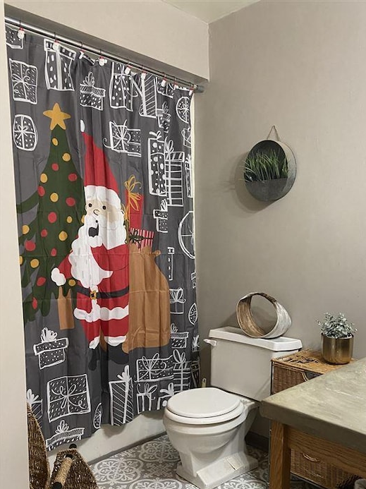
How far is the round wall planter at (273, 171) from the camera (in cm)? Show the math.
Opposite edges: (269, 139), (269, 203)
Real size ≈ 34.6 cm
Size in pixels = 203 - 139 = 64 px
Focal length ≈ 470 px
Depth = focal length * real size / size in pixels = 470 * 34.6 / 64 = 254.1 cm
